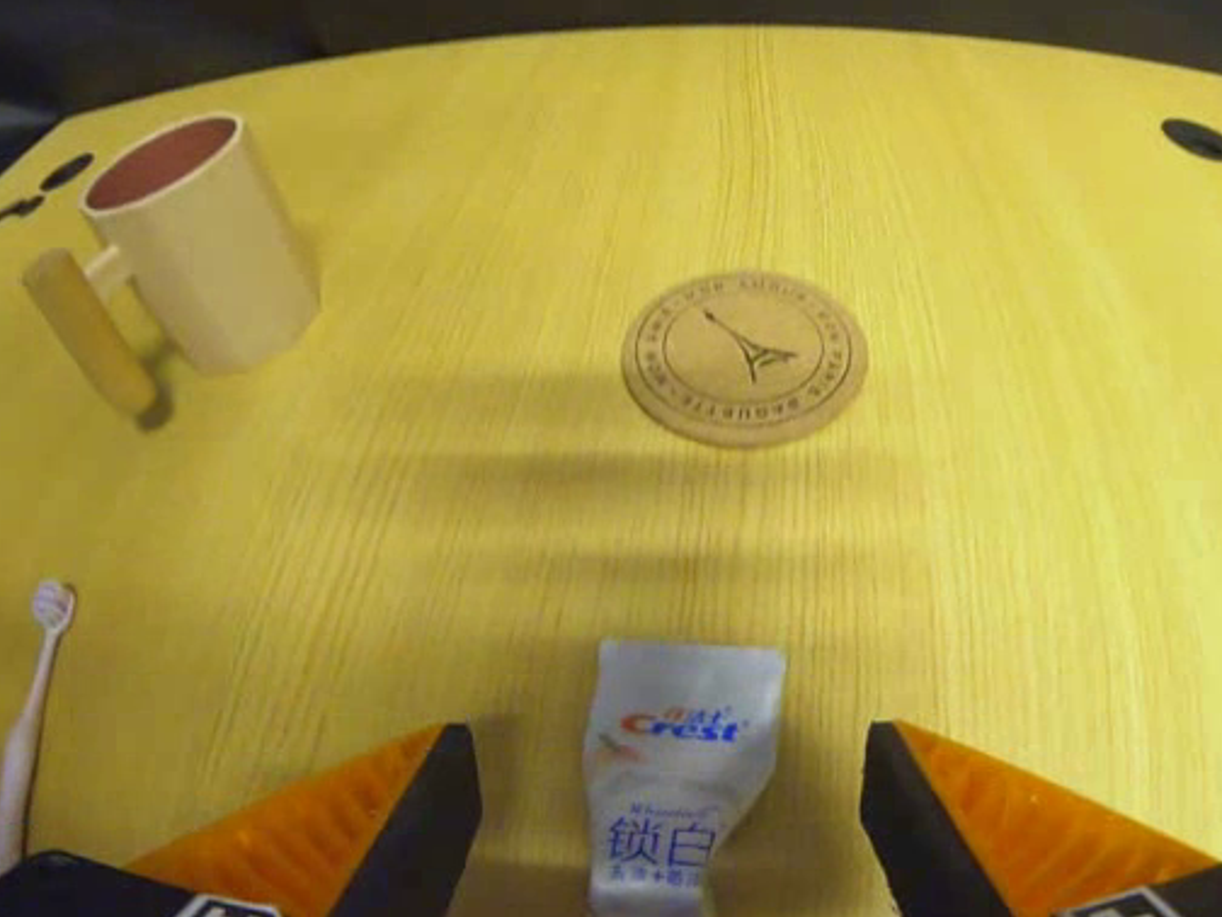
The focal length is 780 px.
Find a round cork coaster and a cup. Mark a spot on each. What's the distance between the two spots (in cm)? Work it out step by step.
Round cork coaster: at (745, 357), depth: about 29.2 cm
Cup: at (202, 243), depth: about 25.2 cm
Offset in the image plane: about 20.9 cm
Depth offset = 29.2 - 25.2 = 4.0 cm
Straight-line distance = sqrt(offset in the image plane^2 + depth offset^2) = sqrt(20.9^2 + 4.0^2) = 21.3 cm
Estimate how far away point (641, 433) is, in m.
0.27
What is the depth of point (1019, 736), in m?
0.19
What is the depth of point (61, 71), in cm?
49.0
